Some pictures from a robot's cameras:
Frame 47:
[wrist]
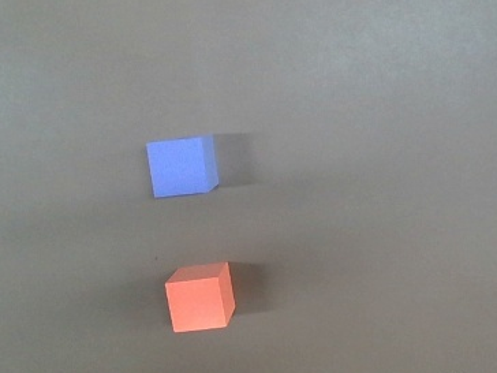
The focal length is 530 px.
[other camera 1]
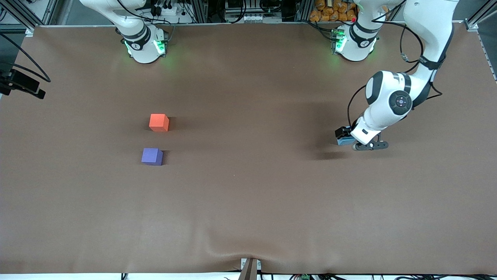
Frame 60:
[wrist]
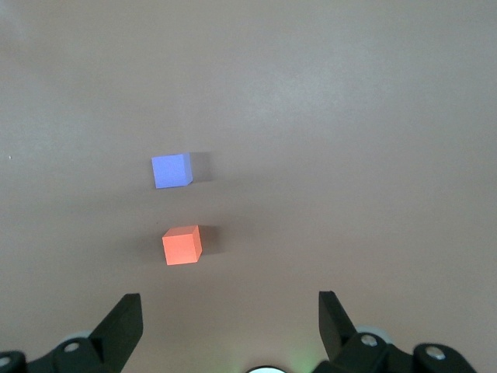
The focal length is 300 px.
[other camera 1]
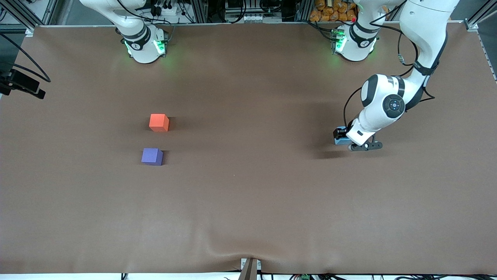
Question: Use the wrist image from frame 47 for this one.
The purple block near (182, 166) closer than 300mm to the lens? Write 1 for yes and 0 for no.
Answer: 0

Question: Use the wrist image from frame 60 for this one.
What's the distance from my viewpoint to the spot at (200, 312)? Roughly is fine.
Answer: 694mm

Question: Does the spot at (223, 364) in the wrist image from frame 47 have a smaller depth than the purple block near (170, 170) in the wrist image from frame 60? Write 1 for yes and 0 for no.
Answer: 0

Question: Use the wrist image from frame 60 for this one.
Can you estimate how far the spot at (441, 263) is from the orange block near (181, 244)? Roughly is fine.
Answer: 564mm

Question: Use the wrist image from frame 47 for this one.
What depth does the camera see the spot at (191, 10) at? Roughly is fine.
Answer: 612mm

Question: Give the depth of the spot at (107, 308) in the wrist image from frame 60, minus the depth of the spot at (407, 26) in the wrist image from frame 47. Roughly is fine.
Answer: 118mm

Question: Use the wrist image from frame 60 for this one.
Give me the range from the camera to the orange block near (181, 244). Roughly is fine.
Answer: 597mm

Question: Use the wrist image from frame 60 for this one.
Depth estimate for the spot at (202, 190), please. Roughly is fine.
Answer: 637mm

